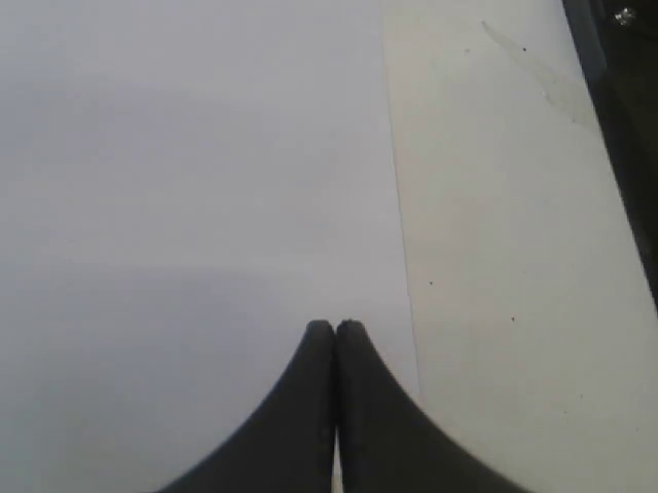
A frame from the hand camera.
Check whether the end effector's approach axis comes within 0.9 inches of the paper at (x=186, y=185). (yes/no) no
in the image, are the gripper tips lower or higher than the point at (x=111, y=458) The gripper tips are higher in the image.
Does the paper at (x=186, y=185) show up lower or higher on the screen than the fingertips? The paper at (x=186, y=185) is higher in the photo.
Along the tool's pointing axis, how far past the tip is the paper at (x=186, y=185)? 51 millimeters along the approach axis.
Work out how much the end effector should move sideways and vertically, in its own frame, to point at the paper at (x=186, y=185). Move 46 millimeters left and 28 millimeters up.
